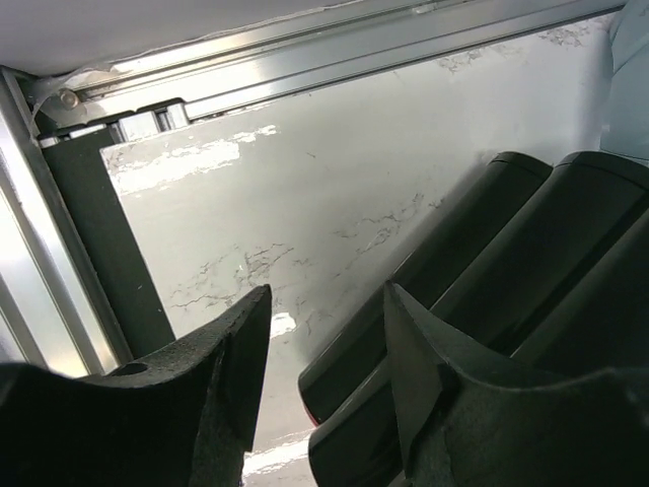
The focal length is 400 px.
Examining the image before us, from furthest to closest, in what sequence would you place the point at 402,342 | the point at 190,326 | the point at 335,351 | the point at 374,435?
the point at 190,326, the point at 335,351, the point at 374,435, the point at 402,342

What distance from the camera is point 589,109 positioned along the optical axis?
0.885 ft

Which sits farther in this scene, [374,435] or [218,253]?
[218,253]

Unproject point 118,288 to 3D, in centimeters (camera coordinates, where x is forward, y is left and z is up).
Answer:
(25.1, 13.5, -2.8)

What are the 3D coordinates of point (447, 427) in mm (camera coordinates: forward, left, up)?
(70, -21, -32)

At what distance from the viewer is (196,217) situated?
244mm

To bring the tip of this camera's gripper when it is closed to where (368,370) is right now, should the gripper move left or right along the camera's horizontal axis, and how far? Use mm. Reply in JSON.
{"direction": "right", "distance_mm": 23}

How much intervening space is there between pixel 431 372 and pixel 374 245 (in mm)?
188

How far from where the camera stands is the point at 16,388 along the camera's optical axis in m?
0.03

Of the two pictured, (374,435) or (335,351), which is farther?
(335,351)

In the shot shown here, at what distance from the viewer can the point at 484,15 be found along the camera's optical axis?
274 millimetres

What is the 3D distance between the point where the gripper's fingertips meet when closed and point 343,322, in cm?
13.1

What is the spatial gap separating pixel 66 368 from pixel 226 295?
0.11 m

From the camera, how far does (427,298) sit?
223 mm

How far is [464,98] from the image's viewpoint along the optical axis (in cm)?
25.5

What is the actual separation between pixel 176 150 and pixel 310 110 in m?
0.08

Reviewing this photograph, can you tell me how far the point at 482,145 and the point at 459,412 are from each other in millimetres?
235

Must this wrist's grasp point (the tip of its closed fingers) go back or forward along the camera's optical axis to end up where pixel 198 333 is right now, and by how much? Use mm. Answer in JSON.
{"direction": "back", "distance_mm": 52}

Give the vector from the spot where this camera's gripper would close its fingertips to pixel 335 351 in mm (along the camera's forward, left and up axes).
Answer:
(89, -5, -45)

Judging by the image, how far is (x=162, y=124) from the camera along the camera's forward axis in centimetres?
24.2

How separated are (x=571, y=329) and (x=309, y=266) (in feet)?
0.50

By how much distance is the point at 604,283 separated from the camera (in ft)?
0.57

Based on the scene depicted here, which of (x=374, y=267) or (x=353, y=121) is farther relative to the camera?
(x=374, y=267)

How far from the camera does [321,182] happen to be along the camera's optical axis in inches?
9.91

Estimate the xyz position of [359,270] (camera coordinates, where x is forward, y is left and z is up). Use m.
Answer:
(0.269, -0.020, -0.017)

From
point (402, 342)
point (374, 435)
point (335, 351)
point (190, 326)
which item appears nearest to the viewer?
point (402, 342)

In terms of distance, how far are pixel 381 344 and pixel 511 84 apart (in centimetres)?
18.7
